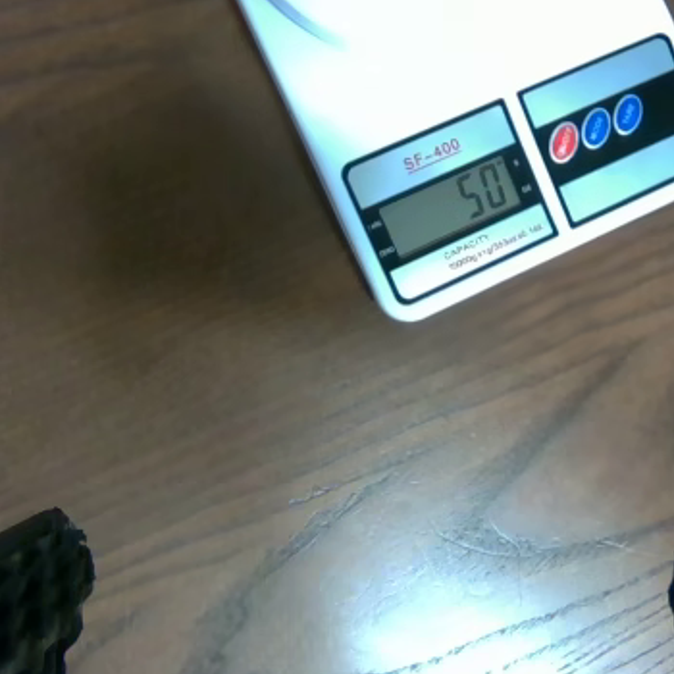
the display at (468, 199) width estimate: 2 centimetres
